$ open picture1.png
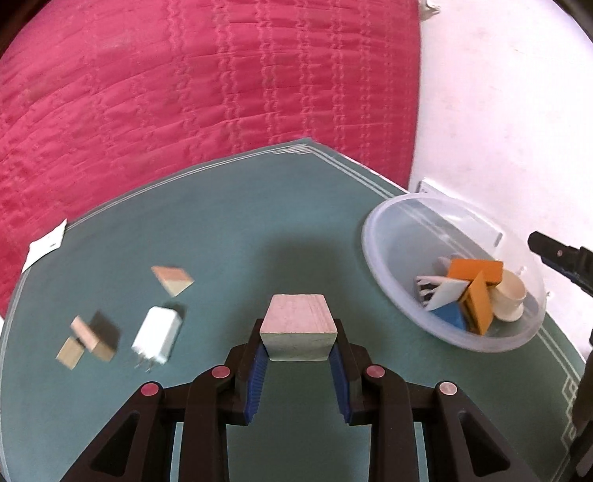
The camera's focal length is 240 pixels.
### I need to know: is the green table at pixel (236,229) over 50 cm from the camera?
No

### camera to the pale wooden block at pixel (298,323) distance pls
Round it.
10 cm

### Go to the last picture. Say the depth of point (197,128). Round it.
49 cm

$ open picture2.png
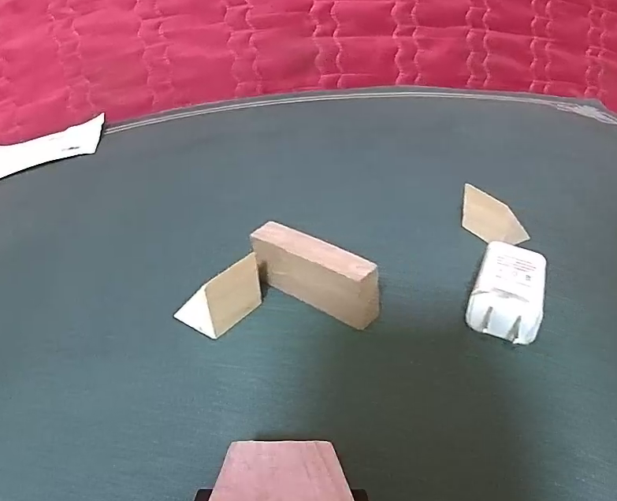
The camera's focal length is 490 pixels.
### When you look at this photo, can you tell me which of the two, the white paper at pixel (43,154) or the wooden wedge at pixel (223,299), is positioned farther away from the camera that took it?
The white paper

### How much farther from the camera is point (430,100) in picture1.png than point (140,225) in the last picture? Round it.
40 cm

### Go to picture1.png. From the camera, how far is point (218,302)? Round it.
22 cm

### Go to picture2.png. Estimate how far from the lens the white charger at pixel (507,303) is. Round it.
18 cm

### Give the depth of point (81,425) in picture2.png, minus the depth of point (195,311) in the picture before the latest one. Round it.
-5 cm

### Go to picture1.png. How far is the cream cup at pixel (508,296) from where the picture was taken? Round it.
16 cm

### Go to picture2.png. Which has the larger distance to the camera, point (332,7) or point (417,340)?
Point (332,7)

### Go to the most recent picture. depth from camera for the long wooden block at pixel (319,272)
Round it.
19 cm

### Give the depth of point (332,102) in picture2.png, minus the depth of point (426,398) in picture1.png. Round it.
44 cm

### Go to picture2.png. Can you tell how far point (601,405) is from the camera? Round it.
16 cm

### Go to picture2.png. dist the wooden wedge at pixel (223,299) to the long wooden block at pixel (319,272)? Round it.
4 cm

